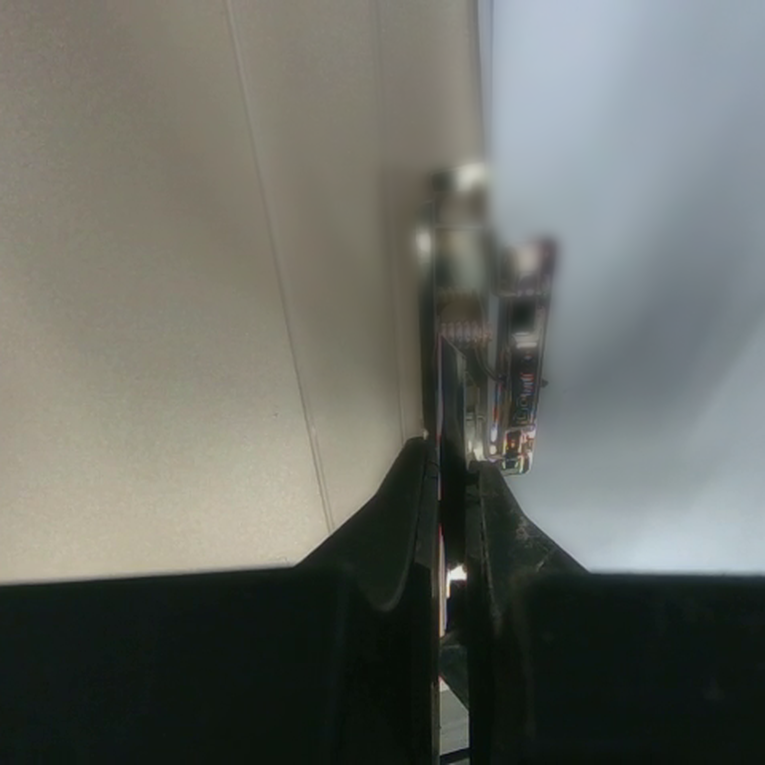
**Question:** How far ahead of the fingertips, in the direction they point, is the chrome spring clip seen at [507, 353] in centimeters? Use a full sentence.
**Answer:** Only counting the approach direction, the chrome spring clip seen at [507, 353] is forward of the fingertip plane by 1.9 cm.

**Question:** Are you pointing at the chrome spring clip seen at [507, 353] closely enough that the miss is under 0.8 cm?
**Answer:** Nope.

